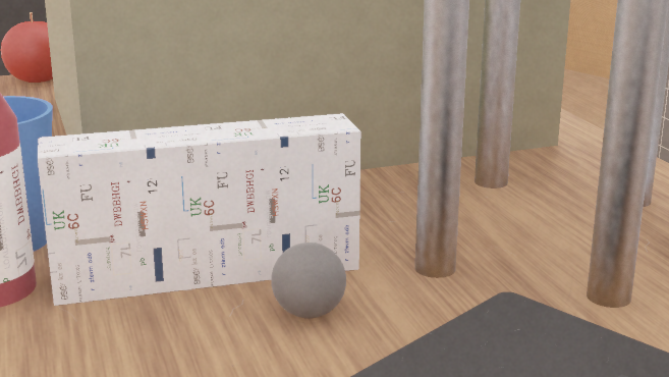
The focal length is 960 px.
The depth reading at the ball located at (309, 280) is 21 in.
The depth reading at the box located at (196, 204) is 22 in.
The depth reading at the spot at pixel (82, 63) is 27 in.
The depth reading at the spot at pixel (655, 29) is 20 in.
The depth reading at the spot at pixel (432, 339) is 20 in.
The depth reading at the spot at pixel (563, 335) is 20 in.
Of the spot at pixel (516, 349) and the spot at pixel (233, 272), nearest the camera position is the spot at pixel (516, 349).
